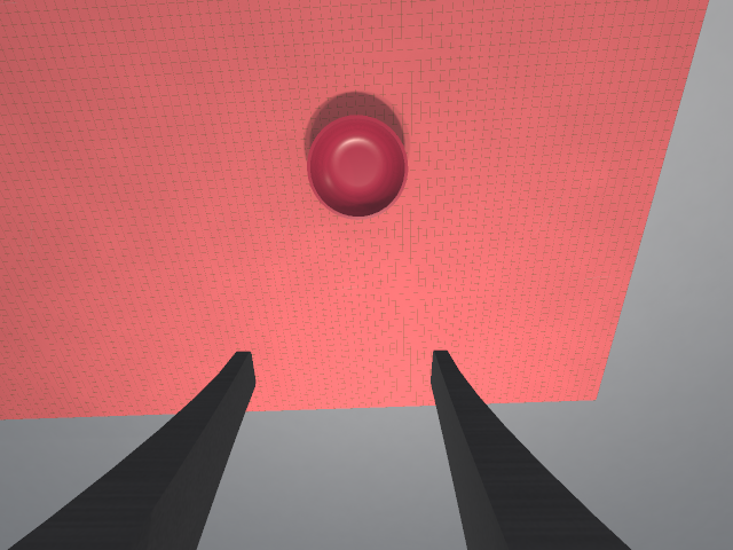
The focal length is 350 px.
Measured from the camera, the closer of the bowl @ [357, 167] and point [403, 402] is the bowl @ [357, 167].
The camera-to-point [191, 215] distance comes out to 36.9 cm.
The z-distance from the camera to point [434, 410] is 130.1 cm.
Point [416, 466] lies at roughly 142.3 cm from the camera.
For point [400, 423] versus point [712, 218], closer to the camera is point [712, 218].
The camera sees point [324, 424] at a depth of 133.1 cm.
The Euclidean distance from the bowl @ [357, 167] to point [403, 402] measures 30.9 cm.
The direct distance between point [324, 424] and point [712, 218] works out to 139.3 cm.
